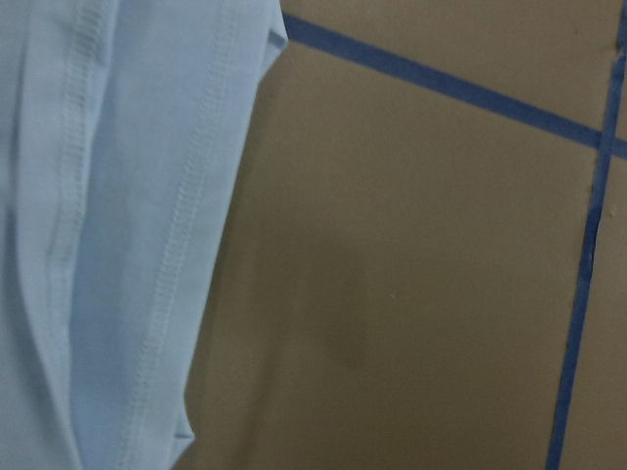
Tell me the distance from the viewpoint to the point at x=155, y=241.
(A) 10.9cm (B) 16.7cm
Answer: B
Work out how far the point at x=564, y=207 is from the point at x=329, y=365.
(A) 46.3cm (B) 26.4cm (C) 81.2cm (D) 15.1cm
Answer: D
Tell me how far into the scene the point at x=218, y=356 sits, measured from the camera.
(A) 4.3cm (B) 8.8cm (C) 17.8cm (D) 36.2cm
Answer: C
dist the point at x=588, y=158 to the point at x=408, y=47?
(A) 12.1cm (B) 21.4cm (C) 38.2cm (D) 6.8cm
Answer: A
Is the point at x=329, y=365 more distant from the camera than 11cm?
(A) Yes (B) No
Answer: A
